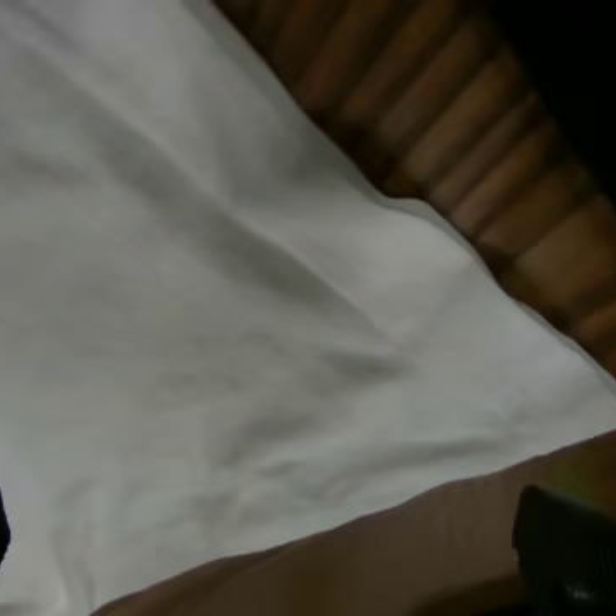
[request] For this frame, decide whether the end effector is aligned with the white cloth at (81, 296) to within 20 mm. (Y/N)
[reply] N
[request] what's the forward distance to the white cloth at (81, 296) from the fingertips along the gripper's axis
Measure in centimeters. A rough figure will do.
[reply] 6
